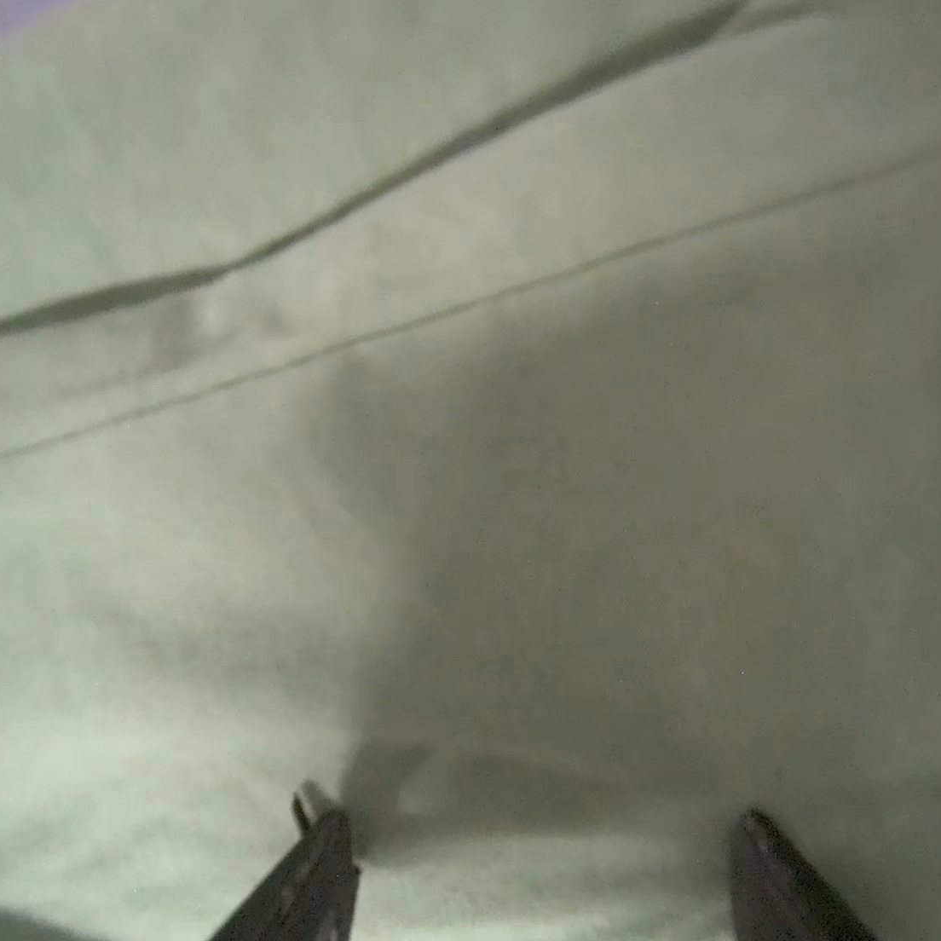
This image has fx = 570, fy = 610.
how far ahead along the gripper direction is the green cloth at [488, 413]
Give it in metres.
Still 0.028 m.

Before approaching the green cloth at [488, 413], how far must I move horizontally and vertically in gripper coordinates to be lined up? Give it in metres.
Shift 0.009 m to the left and 0.059 m up.

